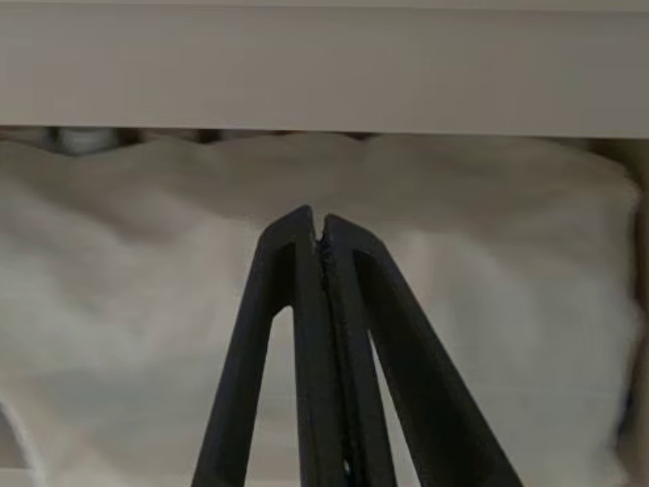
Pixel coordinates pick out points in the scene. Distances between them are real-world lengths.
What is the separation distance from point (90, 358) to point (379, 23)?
17.89 inches

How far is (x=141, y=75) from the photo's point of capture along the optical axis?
56.5 centimetres

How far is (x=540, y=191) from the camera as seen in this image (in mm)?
861

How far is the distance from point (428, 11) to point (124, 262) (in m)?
0.406

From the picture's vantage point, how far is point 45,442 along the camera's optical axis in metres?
0.804

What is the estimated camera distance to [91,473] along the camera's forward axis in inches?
32.05

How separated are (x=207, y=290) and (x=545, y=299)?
12.40 inches

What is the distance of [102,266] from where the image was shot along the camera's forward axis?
81.6 centimetres

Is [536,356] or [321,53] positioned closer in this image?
[321,53]

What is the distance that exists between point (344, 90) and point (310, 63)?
3.0 centimetres

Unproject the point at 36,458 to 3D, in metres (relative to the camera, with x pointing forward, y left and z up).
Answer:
(0.799, 0.278, -0.207)

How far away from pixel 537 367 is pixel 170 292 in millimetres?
354

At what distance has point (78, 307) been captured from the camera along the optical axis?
32.01 inches

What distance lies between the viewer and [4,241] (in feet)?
2.683

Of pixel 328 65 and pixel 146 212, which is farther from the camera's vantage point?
pixel 146 212

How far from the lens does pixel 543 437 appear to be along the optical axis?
834 mm

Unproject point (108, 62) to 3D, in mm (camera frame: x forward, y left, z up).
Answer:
(559, 142, 119)

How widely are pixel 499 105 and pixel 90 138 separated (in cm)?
48.4

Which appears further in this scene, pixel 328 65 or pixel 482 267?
pixel 482 267

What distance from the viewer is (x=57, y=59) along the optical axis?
0.556 metres

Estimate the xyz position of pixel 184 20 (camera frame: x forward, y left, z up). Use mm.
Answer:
(542, 89, 141)
